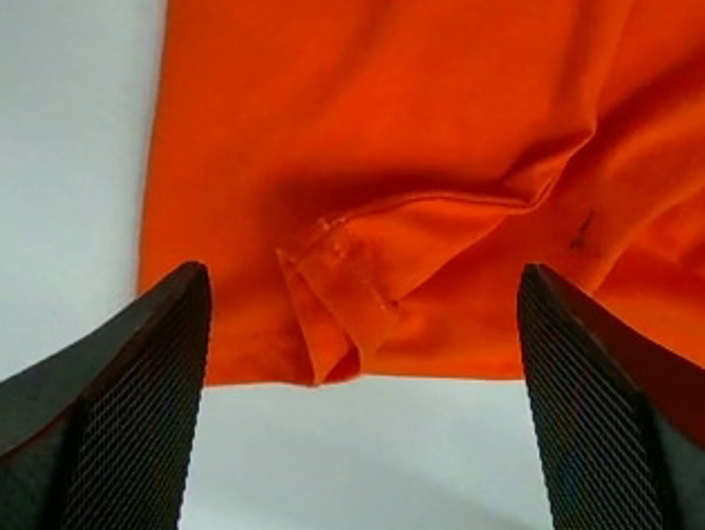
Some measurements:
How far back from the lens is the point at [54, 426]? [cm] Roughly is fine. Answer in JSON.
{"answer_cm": 8}
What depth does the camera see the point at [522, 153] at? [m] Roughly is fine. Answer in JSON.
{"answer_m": 0.26}
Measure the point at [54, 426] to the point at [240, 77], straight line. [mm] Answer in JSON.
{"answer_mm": 165}
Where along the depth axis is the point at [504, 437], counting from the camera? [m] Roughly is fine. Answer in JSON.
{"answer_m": 0.38}
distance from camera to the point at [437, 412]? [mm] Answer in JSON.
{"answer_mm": 364}
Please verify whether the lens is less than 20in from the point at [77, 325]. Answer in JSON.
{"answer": true}
